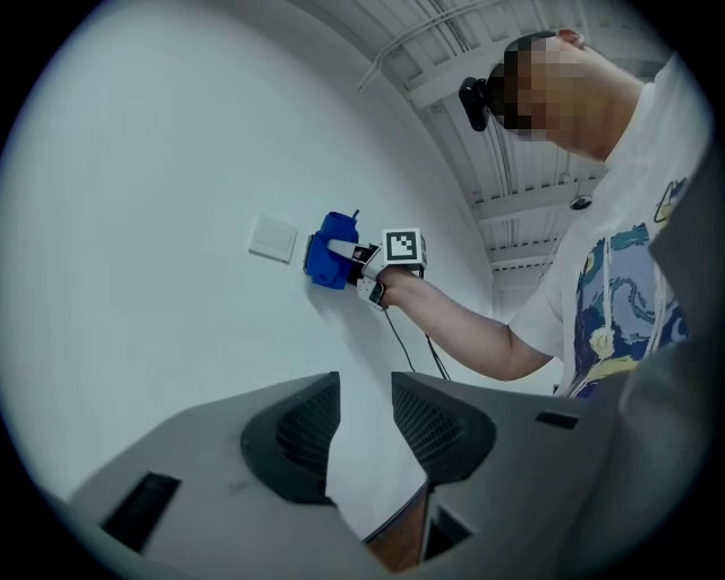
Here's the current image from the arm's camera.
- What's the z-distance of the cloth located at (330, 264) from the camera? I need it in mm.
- 349 mm
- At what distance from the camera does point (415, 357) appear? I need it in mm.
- 681 mm
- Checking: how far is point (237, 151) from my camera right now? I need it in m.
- 0.27 m
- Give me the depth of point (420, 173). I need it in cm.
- 101 cm
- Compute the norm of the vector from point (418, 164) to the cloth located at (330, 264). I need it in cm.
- 115 cm
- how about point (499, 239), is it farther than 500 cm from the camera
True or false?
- false
